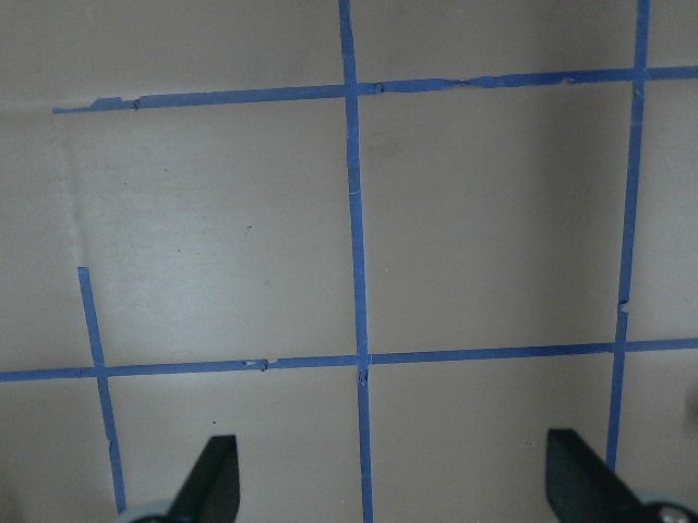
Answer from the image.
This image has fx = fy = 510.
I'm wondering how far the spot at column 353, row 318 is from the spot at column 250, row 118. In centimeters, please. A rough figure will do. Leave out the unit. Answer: 20
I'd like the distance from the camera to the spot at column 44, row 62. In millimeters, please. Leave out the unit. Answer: 416
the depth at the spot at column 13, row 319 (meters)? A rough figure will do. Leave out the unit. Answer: 0.46
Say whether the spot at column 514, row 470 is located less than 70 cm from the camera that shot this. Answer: Yes.
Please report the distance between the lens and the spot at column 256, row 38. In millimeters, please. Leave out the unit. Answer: 412
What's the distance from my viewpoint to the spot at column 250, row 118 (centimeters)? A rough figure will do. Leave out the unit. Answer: 43
